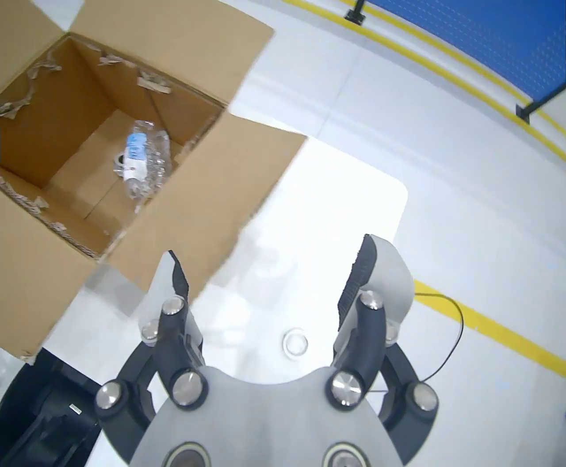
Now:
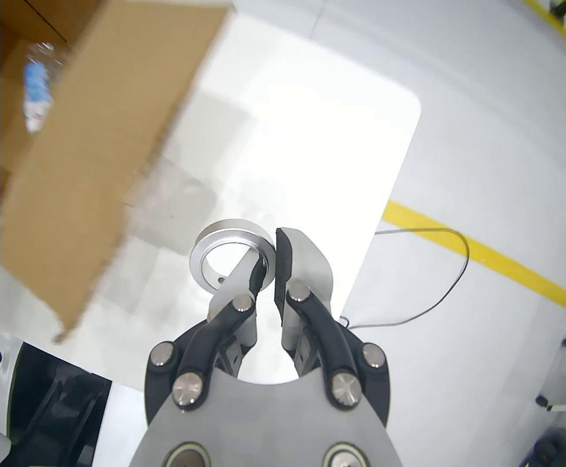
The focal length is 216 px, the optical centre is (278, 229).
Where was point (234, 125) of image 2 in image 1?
[272, 190]
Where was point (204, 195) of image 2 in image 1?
[245, 238]
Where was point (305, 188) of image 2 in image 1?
[322, 239]
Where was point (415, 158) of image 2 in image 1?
[406, 228]
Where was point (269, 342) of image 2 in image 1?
[286, 374]
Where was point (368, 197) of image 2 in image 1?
hidden
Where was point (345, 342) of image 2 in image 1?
on the gripper
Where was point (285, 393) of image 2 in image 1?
on the gripper
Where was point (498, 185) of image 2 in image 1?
[483, 255]
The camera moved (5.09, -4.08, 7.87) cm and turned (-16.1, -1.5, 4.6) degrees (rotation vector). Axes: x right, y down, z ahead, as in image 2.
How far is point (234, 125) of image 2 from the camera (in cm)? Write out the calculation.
Match in image 1: (272, 190)
Lens distortion: small
Corrected for the turn = (272, 190) rotated by (16.1, 1.5, -4.6) degrees = (271, 123)
Shift in x = 271 − 234 = 37 px
Pixels from centre = 271 − 278 = -7 px
Depth = (focal length × move right − pixels from centre × move ahead) ÷ shift = (216 × 5.09 − (-7) × 7.87) ÷ 37 = (1099.44 − (-55.09)) ÷ 37 = 1154.53 ÷ 37 = 31.2 cm
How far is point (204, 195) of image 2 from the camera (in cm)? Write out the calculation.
Match in image 1: (245, 238)
Lens distortion: small
Corrected for the turn = (245, 238) rotated by (16.1, 1.5, -4.6) degrees = (248, 179)
Shift in x = 248 − 204 = 44 px
Pixels from centre = 248 − 278 = -30 px
Depth = (focal length × move right − pixels from centre × move ahead) ÷ shift = (216 × 5.09 − (-30) × 7.87) ÷ 44 = (1099.44 − (-236.1)) ÷ 44 = 1335.54 ÷ 44 = 30.4 cm
